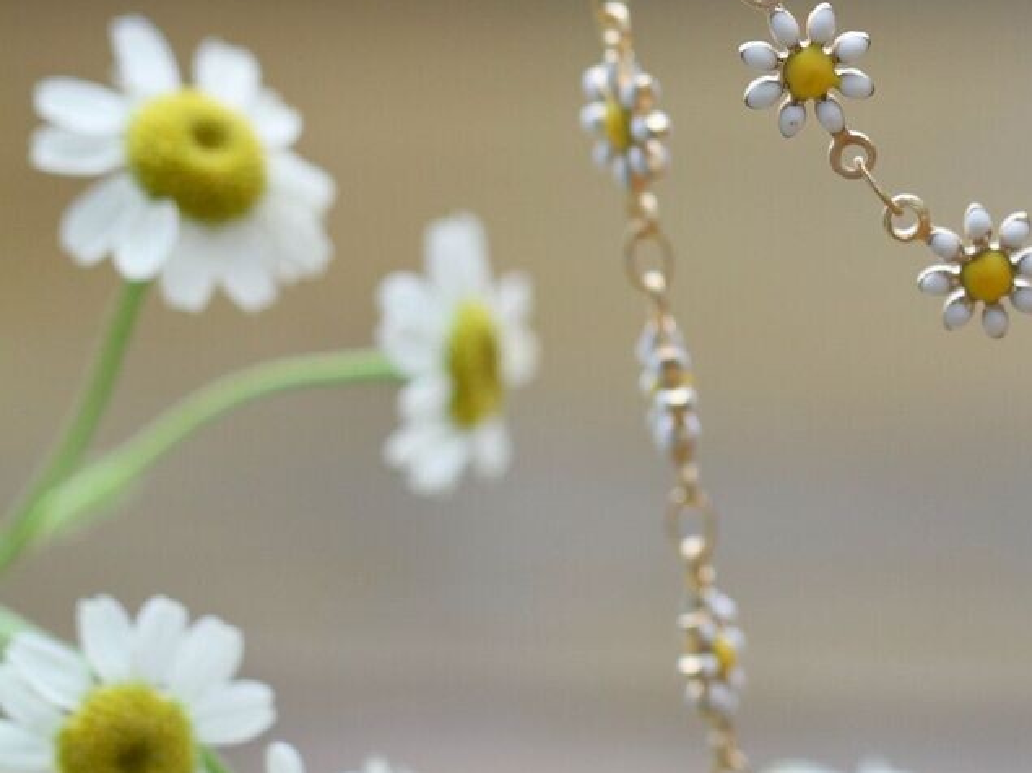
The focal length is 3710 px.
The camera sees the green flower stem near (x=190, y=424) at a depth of 9.3 inches.
